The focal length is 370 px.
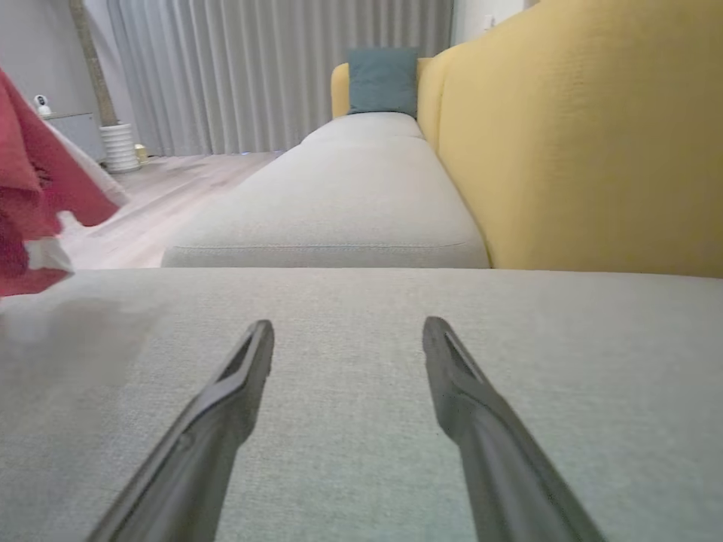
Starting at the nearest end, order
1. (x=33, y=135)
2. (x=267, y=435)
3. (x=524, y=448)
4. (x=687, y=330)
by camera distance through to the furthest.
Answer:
(x=524, y=448)
(x=267, y=435)
(x=33, y=135)
(x=687, y=330)

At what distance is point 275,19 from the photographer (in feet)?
10.694

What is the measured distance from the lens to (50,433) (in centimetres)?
20.0

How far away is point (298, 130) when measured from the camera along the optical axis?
142.39 inches

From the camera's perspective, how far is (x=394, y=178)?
2.651ft

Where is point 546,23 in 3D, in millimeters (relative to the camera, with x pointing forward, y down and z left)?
(498, -314, -234)

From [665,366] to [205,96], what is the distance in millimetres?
4043

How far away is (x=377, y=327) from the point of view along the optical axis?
0.287 m

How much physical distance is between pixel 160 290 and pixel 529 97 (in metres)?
0.511

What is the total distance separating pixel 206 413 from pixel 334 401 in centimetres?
15.5

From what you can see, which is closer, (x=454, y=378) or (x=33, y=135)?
(x=454, y=378)

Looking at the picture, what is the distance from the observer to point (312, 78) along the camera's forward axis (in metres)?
3.437

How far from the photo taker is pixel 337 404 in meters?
0.216

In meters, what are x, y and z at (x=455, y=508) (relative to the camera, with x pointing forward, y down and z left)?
(0.162, 0.108, -0.043)

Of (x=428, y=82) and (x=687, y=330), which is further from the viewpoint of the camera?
(x=428, y=82)

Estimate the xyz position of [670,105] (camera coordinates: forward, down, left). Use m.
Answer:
(0.415, -0.178, -0.331)

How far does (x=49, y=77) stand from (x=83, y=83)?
33.1 cm

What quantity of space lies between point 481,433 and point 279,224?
22.98 inches

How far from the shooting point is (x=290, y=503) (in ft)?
0.536

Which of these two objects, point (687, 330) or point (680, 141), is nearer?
point (687, 330)

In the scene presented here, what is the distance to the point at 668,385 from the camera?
0.229m

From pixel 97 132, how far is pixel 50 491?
10.976 feet

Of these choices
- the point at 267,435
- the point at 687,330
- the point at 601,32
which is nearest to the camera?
the point at 267,435
